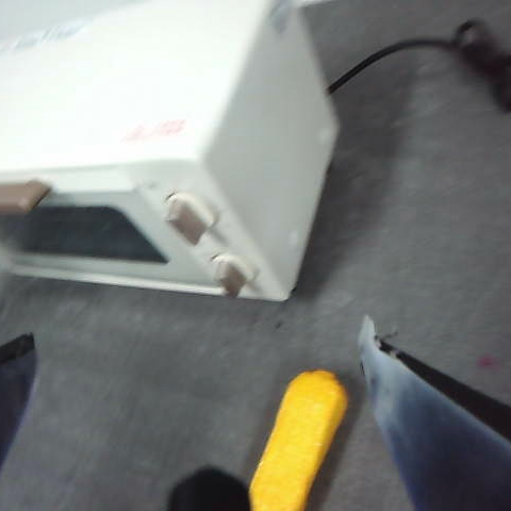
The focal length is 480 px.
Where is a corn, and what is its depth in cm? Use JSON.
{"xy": [300, 442], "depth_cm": 32.7}
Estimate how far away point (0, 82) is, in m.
0.481
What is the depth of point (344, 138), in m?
0.522
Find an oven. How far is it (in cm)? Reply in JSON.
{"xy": [131, 149], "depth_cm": 30.8}
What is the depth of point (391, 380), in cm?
11.5
